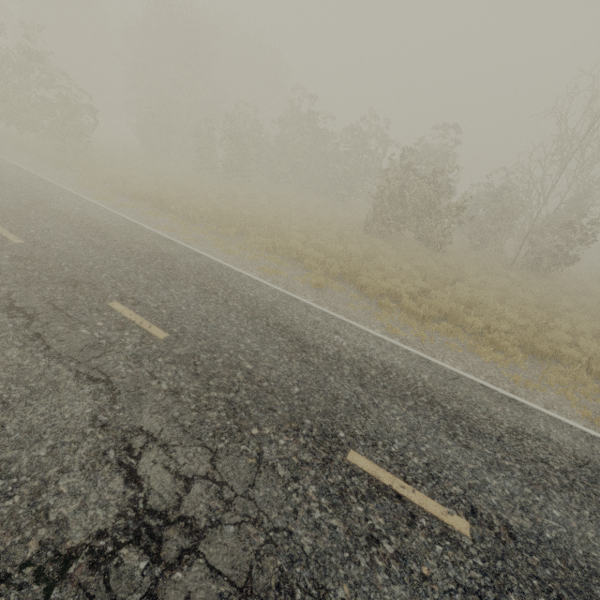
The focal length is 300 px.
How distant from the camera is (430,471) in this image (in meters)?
3.97

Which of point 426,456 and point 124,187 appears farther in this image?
point 124,187

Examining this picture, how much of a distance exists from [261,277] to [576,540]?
7737mm

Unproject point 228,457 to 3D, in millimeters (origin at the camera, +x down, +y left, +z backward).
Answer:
(1854, 842, -3521)

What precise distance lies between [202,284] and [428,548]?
6278 millimetres

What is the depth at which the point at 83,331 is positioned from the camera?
4859mm

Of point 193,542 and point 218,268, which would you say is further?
point 218,268

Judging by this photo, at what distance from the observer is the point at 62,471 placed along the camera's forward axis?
305cm

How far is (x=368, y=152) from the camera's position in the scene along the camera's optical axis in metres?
22.8

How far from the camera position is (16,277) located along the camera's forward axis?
5742 millimetres

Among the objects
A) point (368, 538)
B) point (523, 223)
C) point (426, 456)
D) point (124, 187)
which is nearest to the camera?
point (368, 538)

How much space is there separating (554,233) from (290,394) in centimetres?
1847

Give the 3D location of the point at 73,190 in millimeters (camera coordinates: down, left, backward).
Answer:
(-4522, 9375, -12422)

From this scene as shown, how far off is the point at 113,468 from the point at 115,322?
2755 millimetres

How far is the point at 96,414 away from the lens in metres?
3.65

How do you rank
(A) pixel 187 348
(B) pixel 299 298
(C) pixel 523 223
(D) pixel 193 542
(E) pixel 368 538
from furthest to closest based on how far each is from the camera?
(C) pixel 523 223, (B) pixel 299 298, (A) pixel 187 348, (E) pixel 368 538, (D) pixel 193 542

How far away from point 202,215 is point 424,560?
14.2 meters

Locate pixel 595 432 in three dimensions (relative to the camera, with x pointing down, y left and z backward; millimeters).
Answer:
(2510, -5596, -5676)

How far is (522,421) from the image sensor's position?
540 cm

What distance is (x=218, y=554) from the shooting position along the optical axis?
272 centimetres

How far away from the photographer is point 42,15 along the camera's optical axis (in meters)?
33.9

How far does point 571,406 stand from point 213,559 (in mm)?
7667

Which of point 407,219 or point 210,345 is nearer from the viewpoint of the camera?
point 210,345
